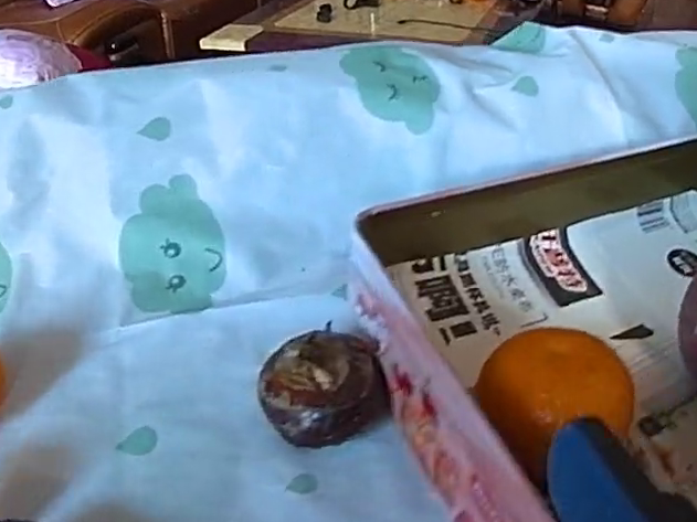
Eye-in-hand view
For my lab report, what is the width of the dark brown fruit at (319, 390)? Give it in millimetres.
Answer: 38
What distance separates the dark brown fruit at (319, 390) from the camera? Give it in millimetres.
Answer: 196
